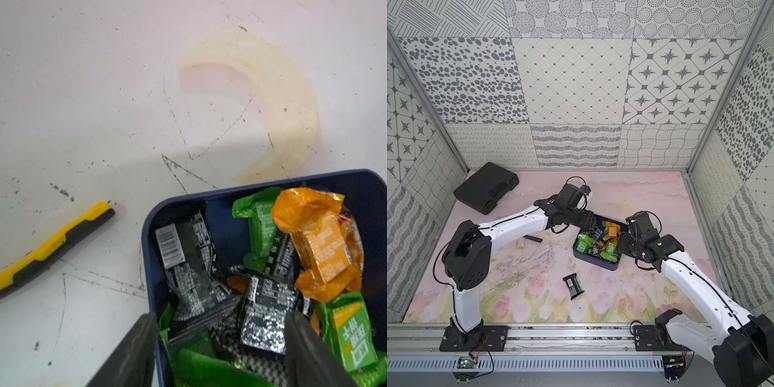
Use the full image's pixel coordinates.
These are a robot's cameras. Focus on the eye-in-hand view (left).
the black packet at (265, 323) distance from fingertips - 7.8 cm
